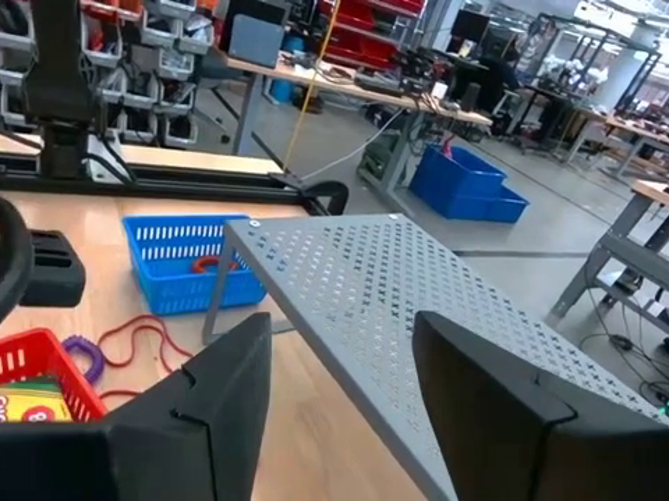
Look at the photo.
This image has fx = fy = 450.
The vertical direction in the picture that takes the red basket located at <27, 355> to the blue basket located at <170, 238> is up.
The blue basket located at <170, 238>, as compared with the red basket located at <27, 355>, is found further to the right in the image.
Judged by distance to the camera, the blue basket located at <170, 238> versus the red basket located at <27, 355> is farther.
